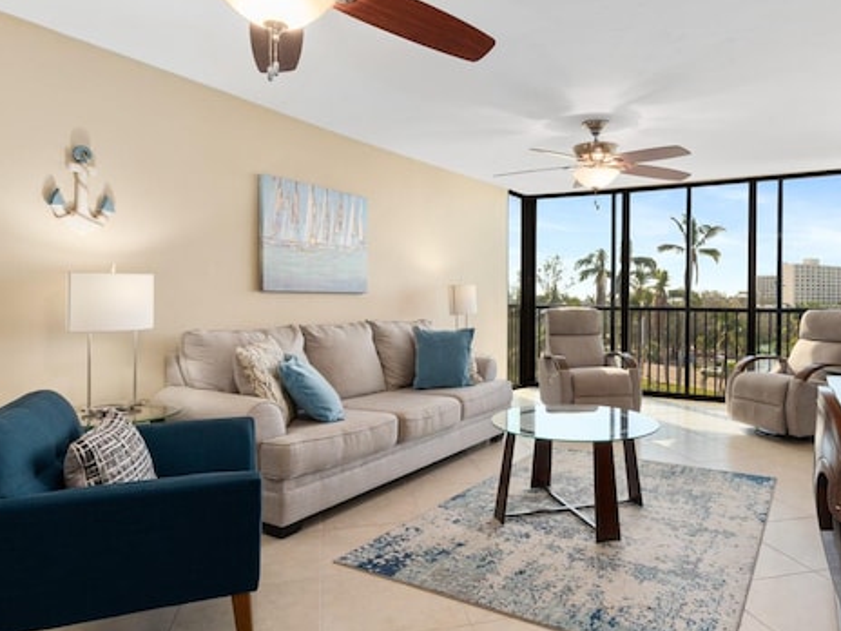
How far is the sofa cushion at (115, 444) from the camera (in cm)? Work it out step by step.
Edges: (63, 465), (154, 465)
Actual span ≈ 29.3 cm
Span in pixels = 154 − 63 = 91 px
Focal length ≈ 620 px
Distance from the camera = focal length × actual span / span in pixels = 620 × 29.3 / 91 = 199.6 cm
